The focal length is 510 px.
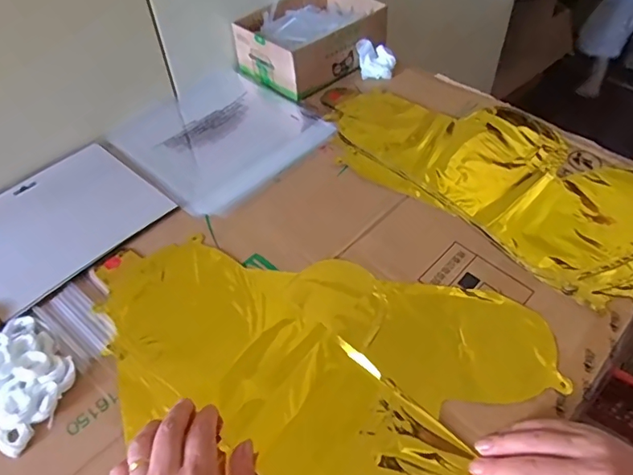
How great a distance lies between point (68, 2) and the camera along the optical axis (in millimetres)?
676

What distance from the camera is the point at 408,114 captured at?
66.0 cm

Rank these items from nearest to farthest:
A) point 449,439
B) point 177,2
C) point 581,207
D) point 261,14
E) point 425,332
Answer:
1. point 449,439
2. point 425,332
3. point 581,207
4. point 177,2
5. point 261,14

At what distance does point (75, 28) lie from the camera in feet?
2.249

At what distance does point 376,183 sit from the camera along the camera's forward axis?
570 millimetres

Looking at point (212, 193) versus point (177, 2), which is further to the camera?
point (177, 2)

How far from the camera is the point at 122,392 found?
42.6cm

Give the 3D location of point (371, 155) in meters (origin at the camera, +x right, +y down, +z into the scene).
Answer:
(0.066, -0.097, 0.603)

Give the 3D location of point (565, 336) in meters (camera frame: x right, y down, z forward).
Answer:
(0.223, 0.088, 0.448)

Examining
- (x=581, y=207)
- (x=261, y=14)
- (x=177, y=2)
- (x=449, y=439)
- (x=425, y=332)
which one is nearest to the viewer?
(x=449, y=439)

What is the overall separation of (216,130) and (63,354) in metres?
0.323

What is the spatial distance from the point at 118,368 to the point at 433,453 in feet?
0.879

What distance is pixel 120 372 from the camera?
1.438 ft

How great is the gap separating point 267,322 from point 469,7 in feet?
3.795

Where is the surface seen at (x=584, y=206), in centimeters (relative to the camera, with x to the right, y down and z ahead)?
(28.8, -3.3, 53.7)

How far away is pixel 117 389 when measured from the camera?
429mm

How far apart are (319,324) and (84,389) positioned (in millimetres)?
202

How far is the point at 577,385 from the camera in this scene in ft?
1.379

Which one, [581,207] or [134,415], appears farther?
[581,207]

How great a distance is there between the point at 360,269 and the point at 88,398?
25.9 centimetres

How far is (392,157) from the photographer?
59.7cm

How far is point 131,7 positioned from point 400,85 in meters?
0.371

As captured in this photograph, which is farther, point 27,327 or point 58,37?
point 58,37
